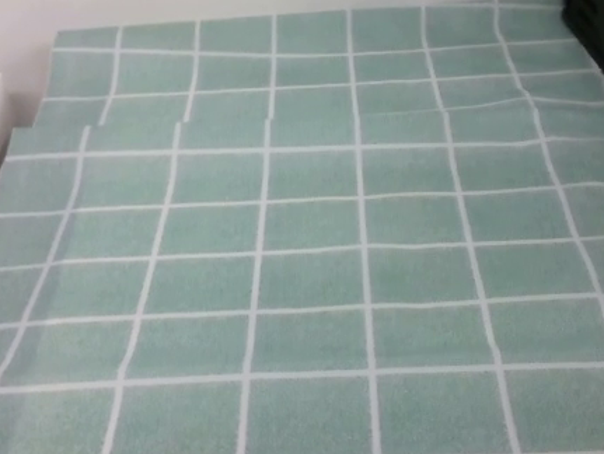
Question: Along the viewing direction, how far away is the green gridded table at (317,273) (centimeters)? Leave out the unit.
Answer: 37.7

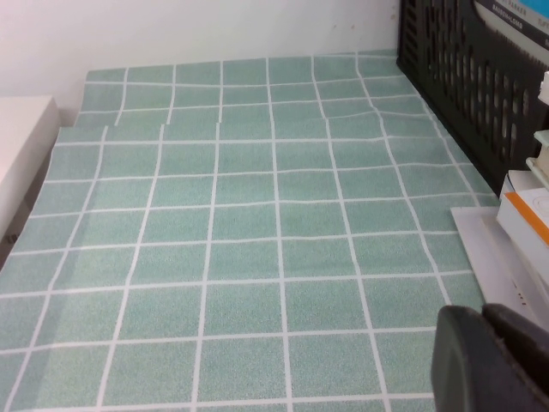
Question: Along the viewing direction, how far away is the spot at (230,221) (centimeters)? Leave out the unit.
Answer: 37.6

